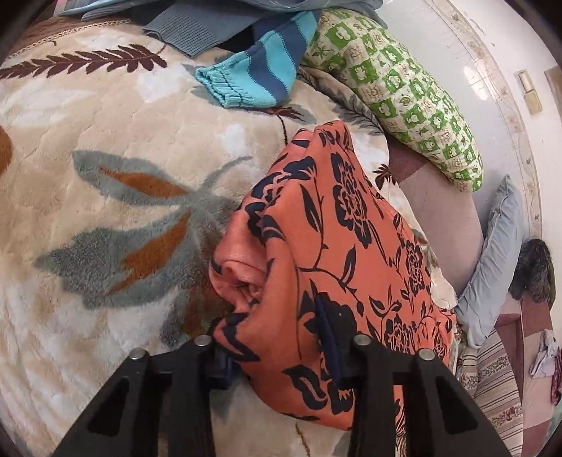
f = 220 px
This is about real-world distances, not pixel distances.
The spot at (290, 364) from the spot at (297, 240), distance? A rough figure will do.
Approximately 60mm.
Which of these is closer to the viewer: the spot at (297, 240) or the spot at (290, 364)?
It's the spot at (290, 364).
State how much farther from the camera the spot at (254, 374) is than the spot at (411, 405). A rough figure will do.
31mm farther.
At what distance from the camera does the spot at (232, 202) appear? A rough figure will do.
It's roughly 137mm from the lens.
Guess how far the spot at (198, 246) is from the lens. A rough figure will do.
106mm from the camera.
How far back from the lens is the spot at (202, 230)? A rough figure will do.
112mm from the camera.
